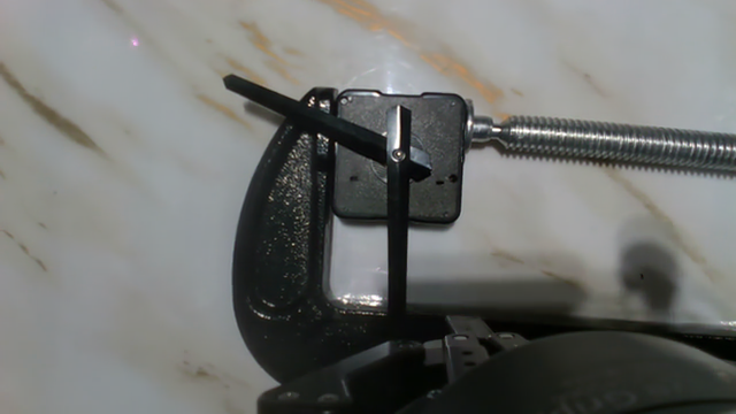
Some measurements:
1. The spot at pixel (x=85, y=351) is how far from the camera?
0.248 meters
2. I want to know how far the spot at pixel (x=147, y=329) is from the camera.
0.248 meters
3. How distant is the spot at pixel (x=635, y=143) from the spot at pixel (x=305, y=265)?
0.153 meters
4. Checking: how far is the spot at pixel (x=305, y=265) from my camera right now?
0.232 meters
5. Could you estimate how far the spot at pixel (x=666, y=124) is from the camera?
0.241 meters
